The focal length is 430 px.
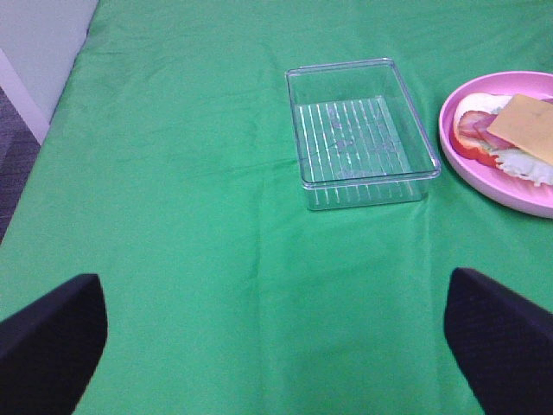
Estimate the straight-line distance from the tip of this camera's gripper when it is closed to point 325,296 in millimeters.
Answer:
273

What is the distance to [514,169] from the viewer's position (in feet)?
1.402

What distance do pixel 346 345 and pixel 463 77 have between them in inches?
15.43

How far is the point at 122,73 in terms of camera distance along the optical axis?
2.021 feet

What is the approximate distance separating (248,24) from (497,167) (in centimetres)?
43.1

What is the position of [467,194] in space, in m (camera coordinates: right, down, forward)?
(0.198, 0.007, 0.441)

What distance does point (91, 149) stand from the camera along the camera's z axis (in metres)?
0.521

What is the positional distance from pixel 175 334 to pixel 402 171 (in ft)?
0.932

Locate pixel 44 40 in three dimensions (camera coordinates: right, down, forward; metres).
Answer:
(-0.303, -0.195, 0.566)

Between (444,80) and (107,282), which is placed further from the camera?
(444,80)

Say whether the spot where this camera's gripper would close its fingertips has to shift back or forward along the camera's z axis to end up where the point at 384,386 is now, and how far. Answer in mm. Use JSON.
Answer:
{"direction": "forward", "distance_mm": 213}

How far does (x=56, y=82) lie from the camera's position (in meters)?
0.587

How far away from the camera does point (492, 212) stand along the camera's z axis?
42.6 cm

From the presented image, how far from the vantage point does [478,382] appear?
0.106 m

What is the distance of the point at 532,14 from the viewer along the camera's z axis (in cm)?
64.6

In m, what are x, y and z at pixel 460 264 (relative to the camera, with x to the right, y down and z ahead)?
(0.169, 0.070, 0.393)

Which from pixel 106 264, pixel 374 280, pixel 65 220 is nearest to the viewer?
pixel 374 280

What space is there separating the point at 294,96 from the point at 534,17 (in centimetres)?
39.9

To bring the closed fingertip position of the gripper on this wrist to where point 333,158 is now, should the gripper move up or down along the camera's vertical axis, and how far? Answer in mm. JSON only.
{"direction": "up", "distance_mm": 66}

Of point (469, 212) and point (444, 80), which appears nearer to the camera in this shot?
point (469, 212)

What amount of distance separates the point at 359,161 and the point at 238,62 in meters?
0.250

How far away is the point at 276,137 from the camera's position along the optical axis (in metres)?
0.514

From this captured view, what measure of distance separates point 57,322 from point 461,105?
491mm

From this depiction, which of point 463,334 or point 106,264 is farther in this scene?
point 106,264

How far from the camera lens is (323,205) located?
43.7cm

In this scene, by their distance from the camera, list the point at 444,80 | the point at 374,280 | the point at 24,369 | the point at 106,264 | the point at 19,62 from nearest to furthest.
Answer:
the point at 24,369 → the point at 374,280 → the point at 106,264 → the point at 19,62 → the point at 444,80

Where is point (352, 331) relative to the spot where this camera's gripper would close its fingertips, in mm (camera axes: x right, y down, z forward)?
(65, 89, 240)
